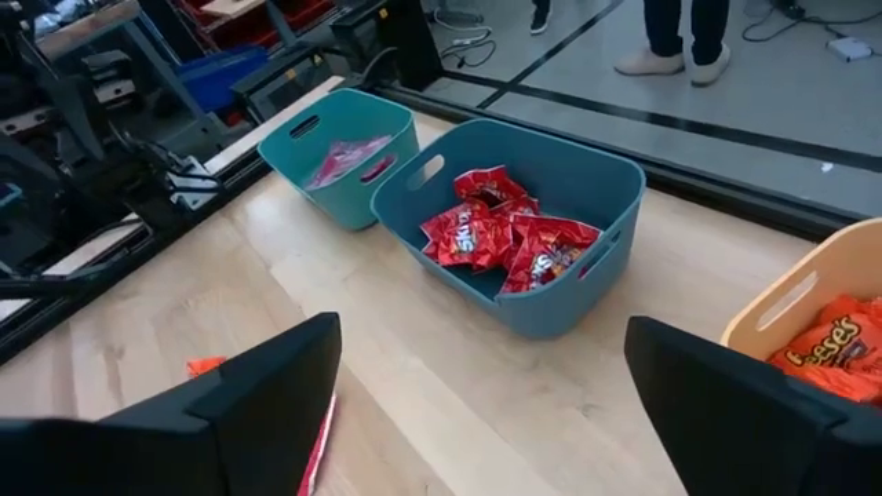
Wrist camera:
Operator: If the red candy packet @ <485, 185> stays put, which way does the yellow bin @ <837, 270> go to reach it, right or left?
Robot: Left.
Operator: Is the red candy packet @ <485, 185> farther from or closer to the camera than the yellow bin @ <837, 270>? State which.
Robot: Farther.
Operator: To be placed on the red candy packet @ <485, 185>, does the yellow bin @ <837, 270> have to go down or up in the frame?
Robot: Up.
